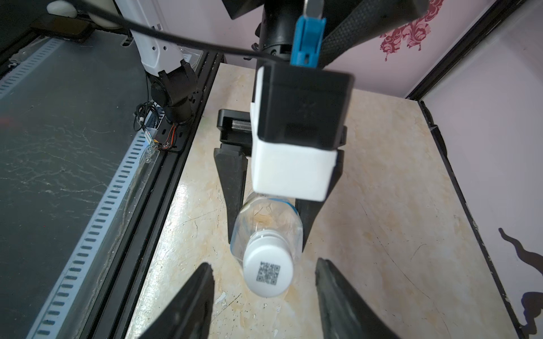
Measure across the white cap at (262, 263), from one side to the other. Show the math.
True size ≈ 2.8 cm
Opposite edges: (243, 263), (293, 263)
Apparent size = 293 - 243 = 50 px
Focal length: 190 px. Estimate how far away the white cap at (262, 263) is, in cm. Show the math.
Depth = focal length * true size / apparent size = 190 * 2.8 / 50 = 10.6 cm
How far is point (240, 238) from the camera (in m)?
0.15
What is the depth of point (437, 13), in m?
0.52
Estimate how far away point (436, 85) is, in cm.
66.2
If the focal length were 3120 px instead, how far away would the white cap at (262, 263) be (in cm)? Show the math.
Depth = focal length * true size / apparent size = 3120 * 2.8 / 50 = 174.7 cm
